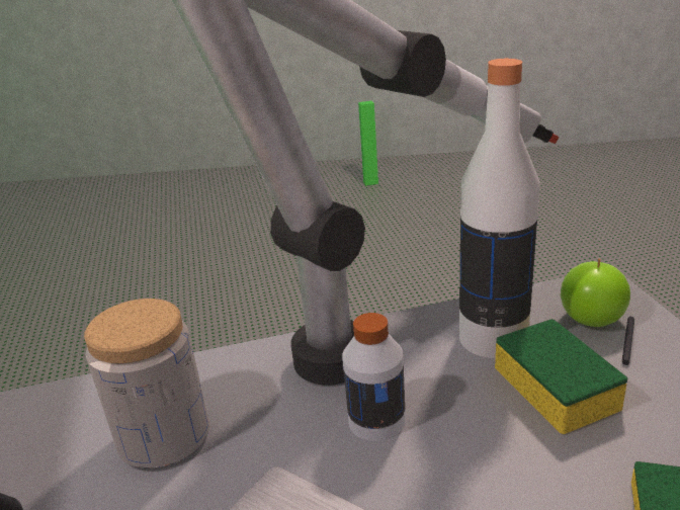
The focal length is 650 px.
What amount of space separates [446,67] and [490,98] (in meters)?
0.13

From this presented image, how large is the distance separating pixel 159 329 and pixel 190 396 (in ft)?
0.23

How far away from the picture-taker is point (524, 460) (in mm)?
558

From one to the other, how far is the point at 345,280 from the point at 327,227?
8.1 cm

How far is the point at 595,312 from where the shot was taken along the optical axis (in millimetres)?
684

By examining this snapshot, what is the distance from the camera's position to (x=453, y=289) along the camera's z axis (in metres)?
2.45

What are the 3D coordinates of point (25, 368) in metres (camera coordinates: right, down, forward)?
(-1.045, 0.379, 2.239)

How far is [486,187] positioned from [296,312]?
1.85 m

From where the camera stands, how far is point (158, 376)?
1.785ft

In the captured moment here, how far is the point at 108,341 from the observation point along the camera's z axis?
538 millimetres

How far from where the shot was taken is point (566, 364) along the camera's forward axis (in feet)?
1.98

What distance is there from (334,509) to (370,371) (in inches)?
4.47

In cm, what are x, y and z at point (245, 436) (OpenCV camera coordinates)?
(-8.8, 17.0, 61.6)

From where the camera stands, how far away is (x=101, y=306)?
8.382ft

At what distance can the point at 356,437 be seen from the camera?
0.60m

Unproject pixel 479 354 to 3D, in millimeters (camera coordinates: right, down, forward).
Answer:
(149, 107, 690)

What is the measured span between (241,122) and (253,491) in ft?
0.98

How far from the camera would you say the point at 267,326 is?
7.678 ft
